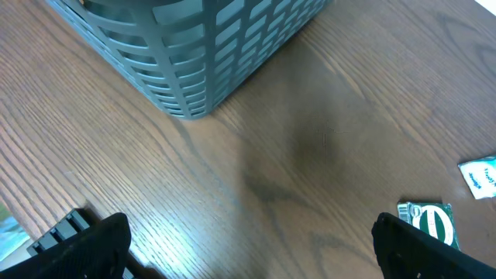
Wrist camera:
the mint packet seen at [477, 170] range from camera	35.7 cm
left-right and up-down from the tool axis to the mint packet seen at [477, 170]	32.7 cm to the right, then 12.3 cm down
